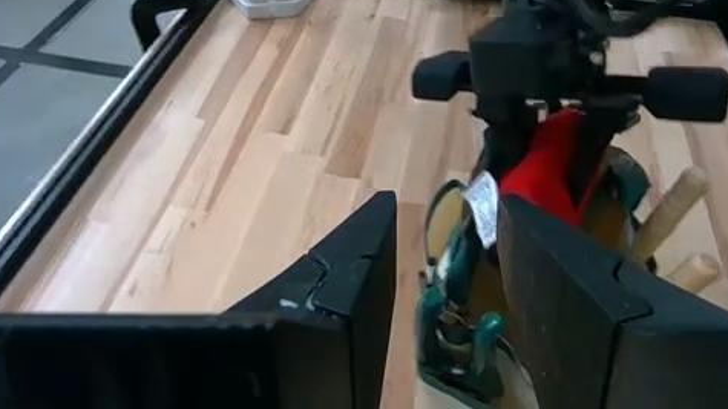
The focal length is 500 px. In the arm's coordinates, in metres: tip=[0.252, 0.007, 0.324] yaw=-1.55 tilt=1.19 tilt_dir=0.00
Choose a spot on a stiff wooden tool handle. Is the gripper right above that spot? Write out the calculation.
Stiff wooden tool handle: at (690, 187)
Spot straight below the gripper: below the image
Gap right in the image ≈ 0.167 m
Gap up in the image ≈ 0.128 m
Image right, in the arm's axes = (cos(yaw), sin(yaw)) = (cos(-1.55), sin(-1.55)) = (0.021, -1.000)
Image up, in the arm's axes = (-sin(yaw), cos(yaw)) = (1.000, 0.021)
Move = gap right · image right + gap up · image up = 0.167 · (0.021, -1.000) + 0.128 · (1.000, 0.021) = (0.132, -0.164) m
New position = tip + move = (0.252, 0.007) + (0.132, -0.164) = (0.384, -0.157) m
Distance to move = √(0.132² + (-0.164)²) = 0.211 m
Lined up (within 0.02 m)? 0.211 ≥ 0.02, so no
